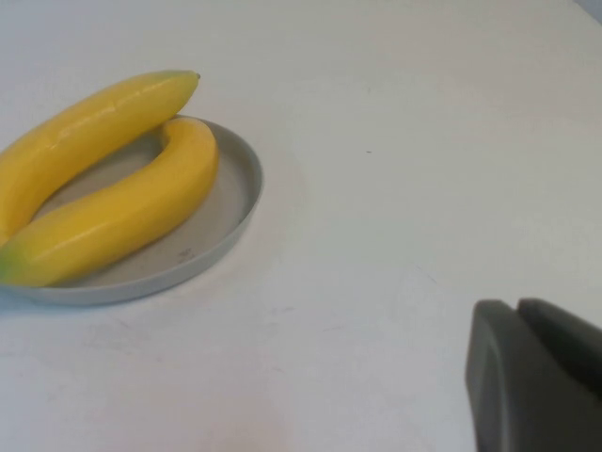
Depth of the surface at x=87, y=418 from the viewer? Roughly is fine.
25 centimeters.
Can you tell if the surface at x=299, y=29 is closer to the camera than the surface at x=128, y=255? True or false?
False.
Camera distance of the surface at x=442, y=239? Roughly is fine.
33 centimeters.
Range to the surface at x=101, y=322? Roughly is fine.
29 centimeters.
